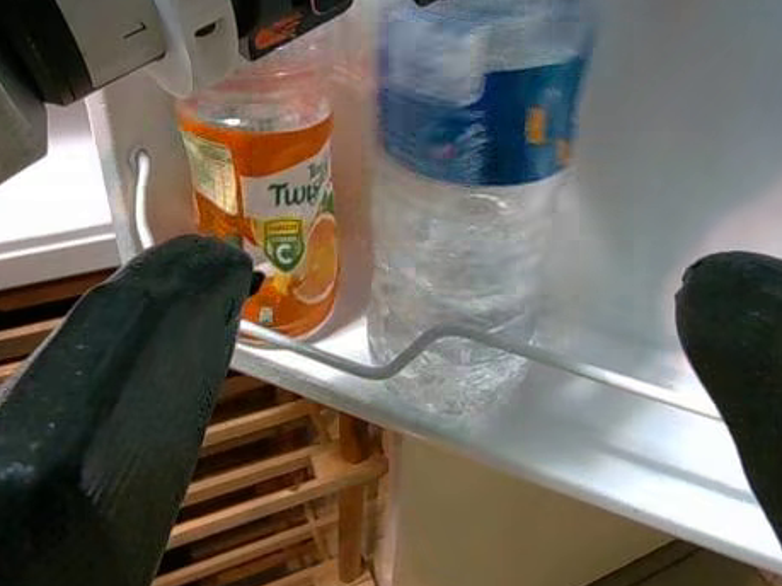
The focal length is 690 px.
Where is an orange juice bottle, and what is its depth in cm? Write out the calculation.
Location: (266, 206)
Edges: (196, 208), (332, 201)
Span in pixels = √((332 − 196)² + (208 − 201)²) = 136 px
Actual span ≈ 5.0 cm
Distance = focal length × actual span / span in pixels = 690 × 5.0 / 136 = 25.4 cm
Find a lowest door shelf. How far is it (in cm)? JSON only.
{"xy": [588, 428], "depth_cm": 23.4}
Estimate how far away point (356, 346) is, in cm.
27.7
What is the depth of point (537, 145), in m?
0.201
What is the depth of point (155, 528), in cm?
6.8
